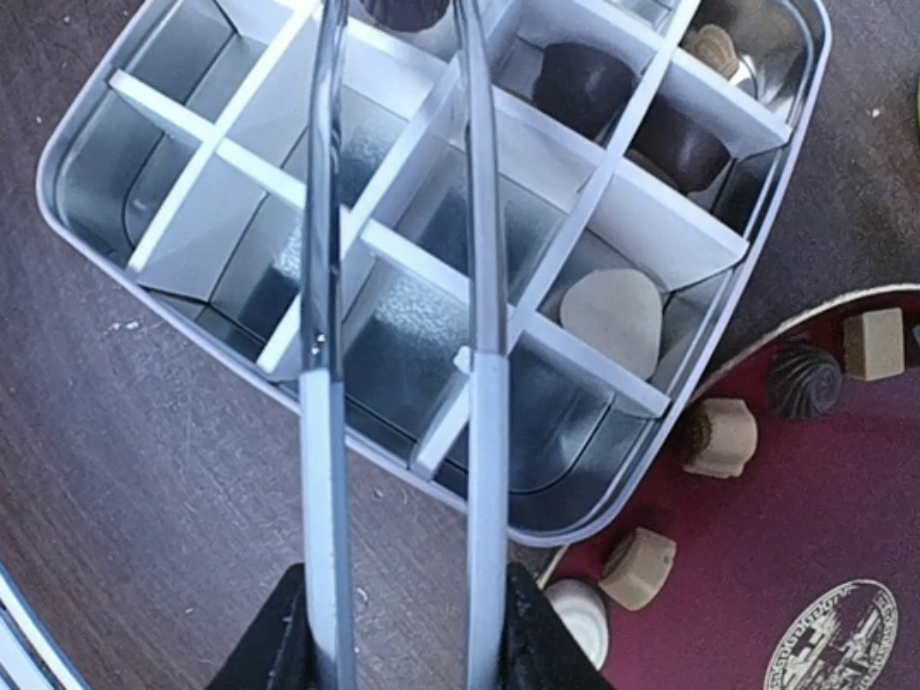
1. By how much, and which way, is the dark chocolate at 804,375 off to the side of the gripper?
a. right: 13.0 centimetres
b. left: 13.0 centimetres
a
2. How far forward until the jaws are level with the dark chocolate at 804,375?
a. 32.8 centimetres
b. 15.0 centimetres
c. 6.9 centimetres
c
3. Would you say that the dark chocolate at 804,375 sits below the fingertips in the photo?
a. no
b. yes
a
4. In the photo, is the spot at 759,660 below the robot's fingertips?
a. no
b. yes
b
